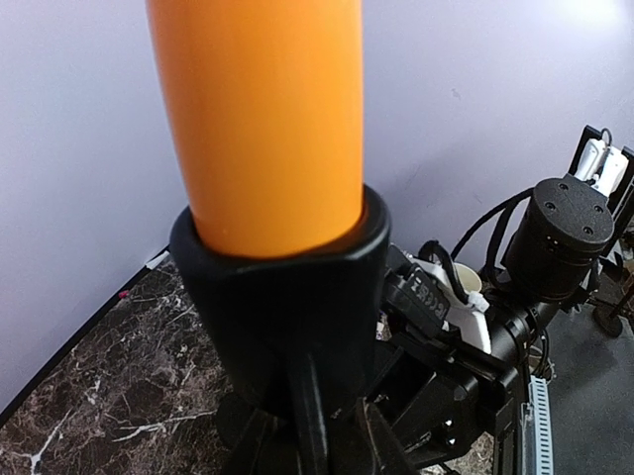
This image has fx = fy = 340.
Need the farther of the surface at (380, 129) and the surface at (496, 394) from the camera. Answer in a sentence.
Checking the surface at (380, 129) against the surface at (496, 394), the farther from the camera turns out to be the surface at (380, 129).
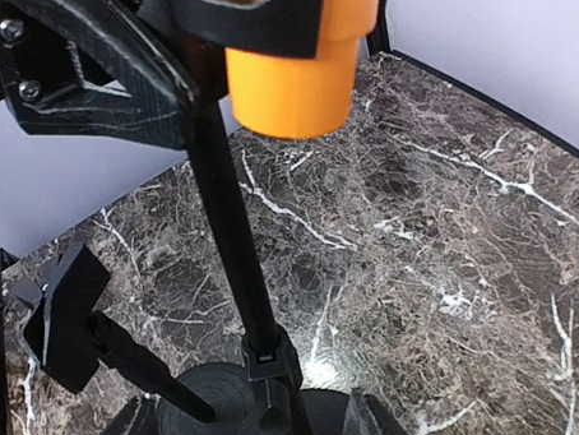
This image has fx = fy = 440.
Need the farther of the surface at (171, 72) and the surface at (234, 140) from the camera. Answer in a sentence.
Checking the surface at (171, 72) against the surface at (234, 140), the farther from the camera turns out to be the surface at (234, 140).
